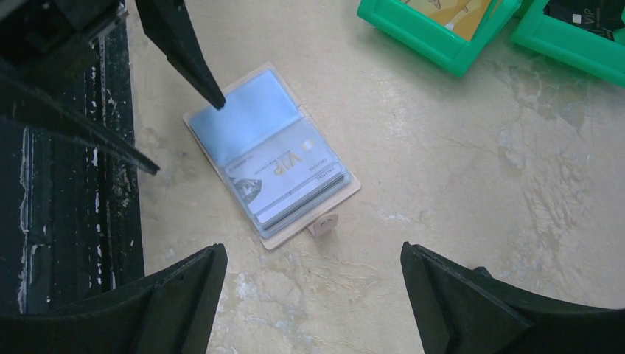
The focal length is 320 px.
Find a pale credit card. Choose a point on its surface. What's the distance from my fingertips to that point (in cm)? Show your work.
Where the fingertips would meet: at (313, 259), depth ≈ 14.6 cm
Pale credit card: at (292, 158), depth ≈ 29.0 cm
Ahead = object depth - fingertip depth = 29.0 - 14.6 = 14.4 cm
Right of the fingertips ≈ -2.1 cm
Down from the fingertips ≈ -5.6 cm
Total distance = √(ahead² + right² + down²) = √(14.4² + (-2.1)² + (-5.6)²) = 15.6 cm
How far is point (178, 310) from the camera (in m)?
0.097
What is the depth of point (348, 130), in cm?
31.4
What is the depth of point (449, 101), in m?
0.322
